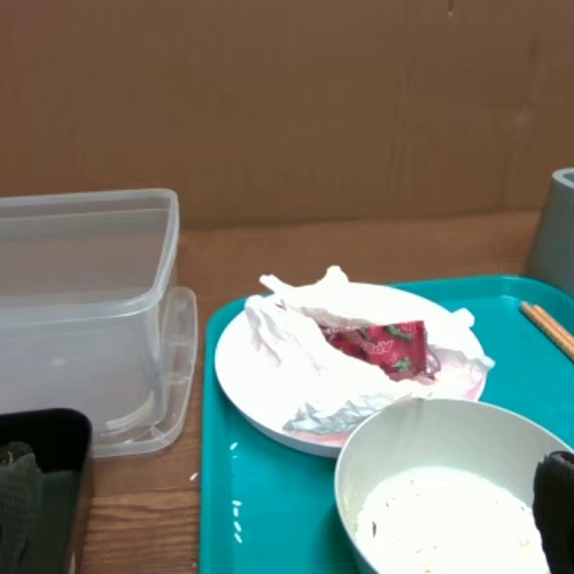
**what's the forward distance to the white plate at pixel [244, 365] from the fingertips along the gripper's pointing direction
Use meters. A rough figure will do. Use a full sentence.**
Depth-wise, along the approach, the white plate at pixel [244, 365] lies in front of the fingers by 0.23 meters.

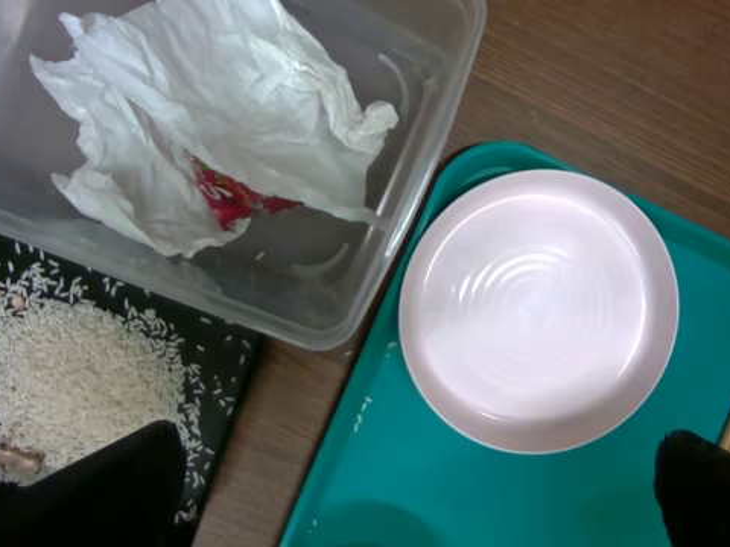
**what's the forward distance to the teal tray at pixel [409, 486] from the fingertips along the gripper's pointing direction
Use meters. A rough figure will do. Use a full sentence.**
Depth-wise, along the approach, the teal tray at pixel [409, 486] lies in front of the fingers by 0.17 meters.

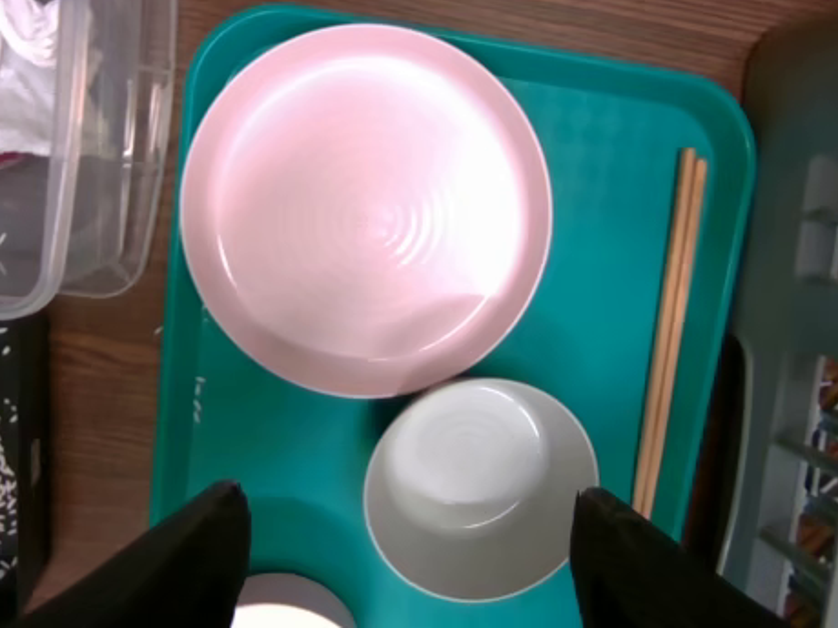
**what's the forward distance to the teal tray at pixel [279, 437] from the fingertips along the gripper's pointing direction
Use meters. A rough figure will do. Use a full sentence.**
Depth-wise, along the approach, the teal tray at pixel [279, 437] lies in front of the fingers by 0.19 meters.

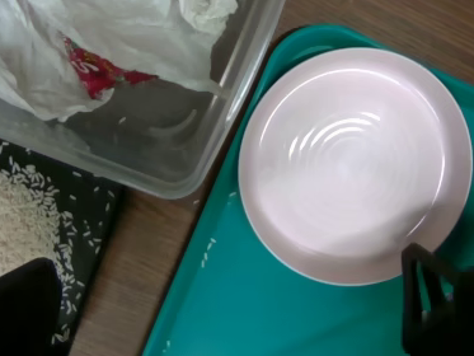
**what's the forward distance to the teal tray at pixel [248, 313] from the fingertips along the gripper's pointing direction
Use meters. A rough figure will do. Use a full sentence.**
Depth-wise, along the approach, the teal tray at pixel [248, 313] lies in front of the fingers by 0.17 meters.

